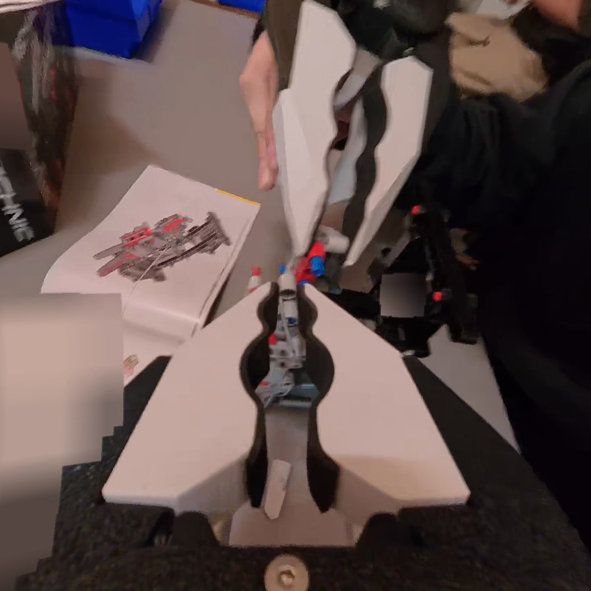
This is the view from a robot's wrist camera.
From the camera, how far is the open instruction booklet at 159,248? It's roughly 34.4 centimeters from the lens.
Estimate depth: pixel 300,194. 15.4 centimeters from the camera.
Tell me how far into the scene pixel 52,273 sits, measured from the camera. 28.9 centimeters or so.
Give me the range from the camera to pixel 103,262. Close to 30.8 centimeters.
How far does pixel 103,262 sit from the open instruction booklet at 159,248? Close to 5.2 centimeters.
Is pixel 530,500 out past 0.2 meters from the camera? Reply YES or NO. NO.
